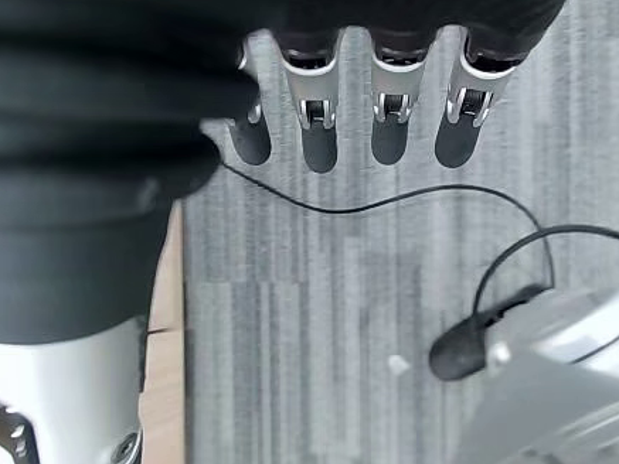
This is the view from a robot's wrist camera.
Next: the surface at [231, 88] or the surface at [200, 194], which is closer to the camera?
[A] the surface at [231, 88]
[B] the surface at [200, 194]
[A] the surface at [231, 88]
Compared with the surface at [237, 33], is the surface at [237, 335] farther from the camera?
[A] No
[B] Yes
[B] Yes
Which is farther from the spot the photo was taken from, the surface at [187, 41] or the surface at [592, 140]?
[A] the surface at [187, 41]
[B] the surface at [592, 140]
[B] the surface at [592, 140]
Can you tell how far the surface at [470, 88] is from the camera?
[A] 40.1cm
[B] 13.8cm
[C] 23.5cm
[D] 8.1cm
[B] 13.8cm
